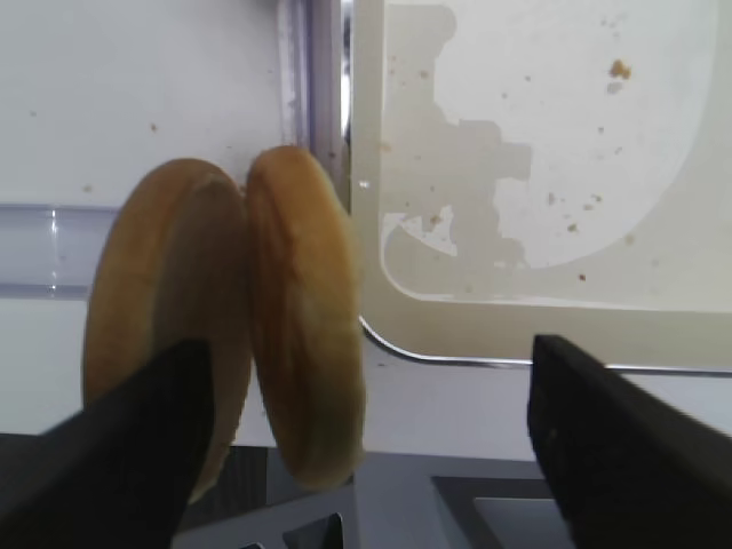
Operator: What's the as-the-crow-flies distance from the tray located at [550, 217] to the point at [480, 95]?
a: 0.101 m
b: 0.047 m
Robot: b: 0.047 m
Operator: What's the depth of the tray located at [550, 217] in this frame?
a: 0.100 m
b: 0.188 m
Robot: b: 0.188 m
Operator: If you stretched a string from the point at [554, 531] straight to the point at [360, 437], how long would it be?
a: 0.360 m
b: 0.176 m
Robot: a: 0.360 m
Operator: Could you estimate how far the point at [543, 394] is from the camera?
a: 0.111 m
b: 0.023 m
c: 0.011 m
d: 0.051 m
Robot: a: 0.111 m
